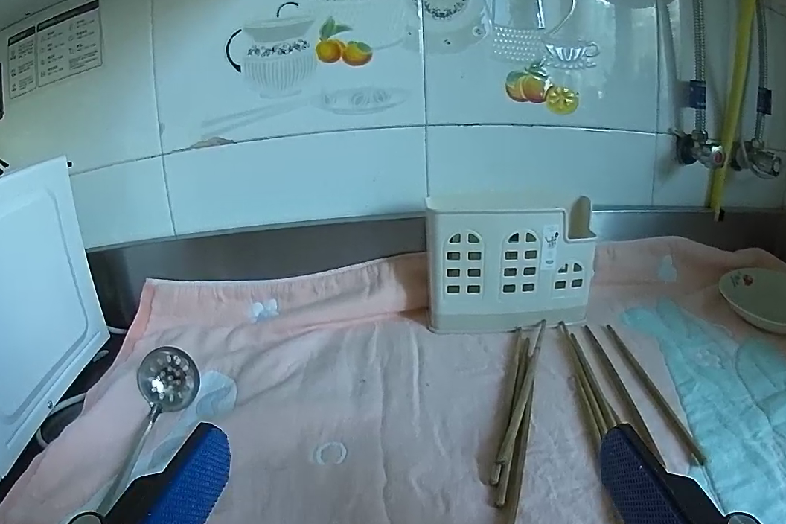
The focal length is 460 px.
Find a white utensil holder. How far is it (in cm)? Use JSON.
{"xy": [511, 259], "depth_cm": 48.2}
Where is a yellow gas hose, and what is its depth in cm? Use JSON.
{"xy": [751, 4], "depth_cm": 39.9}
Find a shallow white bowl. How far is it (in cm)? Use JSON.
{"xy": [780, 303], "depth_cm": 51.4}
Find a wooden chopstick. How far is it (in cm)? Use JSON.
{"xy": [668, 410], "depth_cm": 36.1}
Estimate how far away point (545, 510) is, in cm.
28.5
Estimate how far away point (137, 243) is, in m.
0.520
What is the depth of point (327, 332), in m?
0.518
